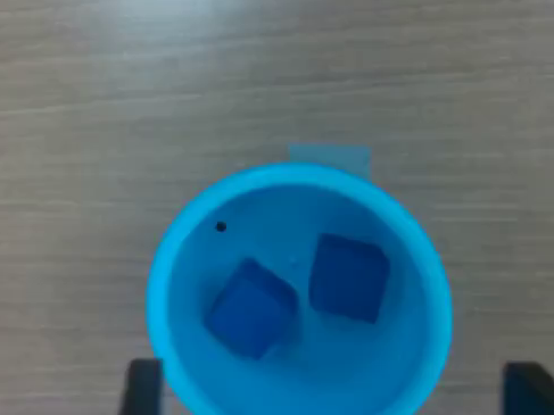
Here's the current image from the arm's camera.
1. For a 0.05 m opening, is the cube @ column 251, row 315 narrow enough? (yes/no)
Yes
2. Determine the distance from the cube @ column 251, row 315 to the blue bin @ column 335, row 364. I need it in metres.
0.038 m or so.
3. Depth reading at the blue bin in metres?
Its depth is about 0.280 m.
